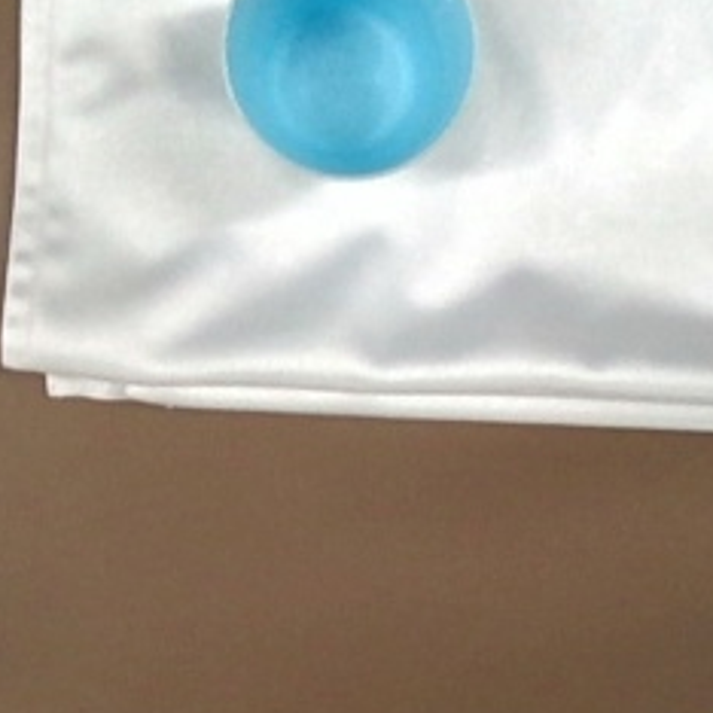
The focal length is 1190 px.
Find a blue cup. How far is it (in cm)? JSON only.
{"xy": [345, 19], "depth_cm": 42.6}
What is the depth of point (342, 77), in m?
0.431
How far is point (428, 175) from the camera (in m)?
0.438
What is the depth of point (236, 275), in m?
0.440
